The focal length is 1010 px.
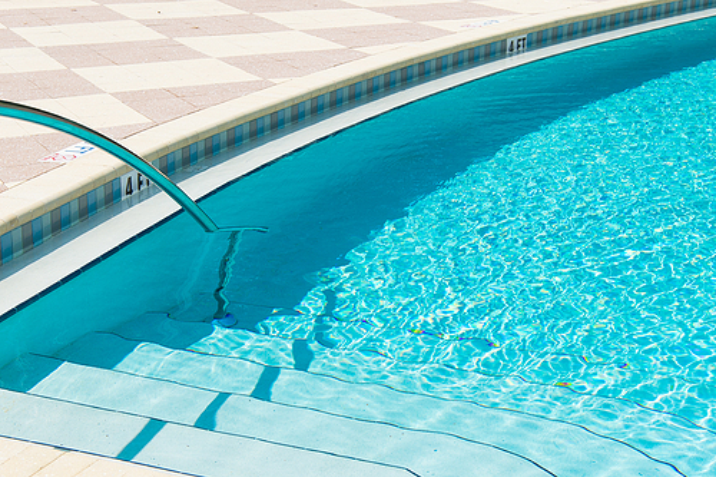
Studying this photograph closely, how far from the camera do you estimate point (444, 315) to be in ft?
16.0

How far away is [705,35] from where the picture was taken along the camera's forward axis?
10646 millimetres

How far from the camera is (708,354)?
4536mm

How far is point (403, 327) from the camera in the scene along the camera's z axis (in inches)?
188

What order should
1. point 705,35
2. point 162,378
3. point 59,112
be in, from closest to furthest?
point 162,378 < point 59,112 < point 705,35

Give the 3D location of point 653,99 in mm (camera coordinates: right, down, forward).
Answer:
(2458, -1149, 8498)

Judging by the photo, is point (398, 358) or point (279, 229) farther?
point (279, 229)

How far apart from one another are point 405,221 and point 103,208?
1.74 m

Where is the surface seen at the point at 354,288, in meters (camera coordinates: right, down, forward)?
(-0.02, 0.26, 5.15)

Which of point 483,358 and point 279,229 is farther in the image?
point 279,229

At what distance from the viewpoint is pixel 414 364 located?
445 centimetres

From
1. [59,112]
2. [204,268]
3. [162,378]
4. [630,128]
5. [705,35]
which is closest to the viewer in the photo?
[162,378]

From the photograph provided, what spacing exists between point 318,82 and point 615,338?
3372 millimetres

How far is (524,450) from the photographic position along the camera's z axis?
374 cm

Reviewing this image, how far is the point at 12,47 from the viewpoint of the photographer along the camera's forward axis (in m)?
8.05

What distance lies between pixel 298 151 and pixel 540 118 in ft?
7.32

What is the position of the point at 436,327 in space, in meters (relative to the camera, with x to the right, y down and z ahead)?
(0.37, 0.42, 4.77)

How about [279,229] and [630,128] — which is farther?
[630,128]

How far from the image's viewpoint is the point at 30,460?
287 cm

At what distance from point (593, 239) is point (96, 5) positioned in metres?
6.22

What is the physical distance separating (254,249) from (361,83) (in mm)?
2439

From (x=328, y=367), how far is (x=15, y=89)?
3620mm

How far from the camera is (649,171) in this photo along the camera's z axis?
6.80 m
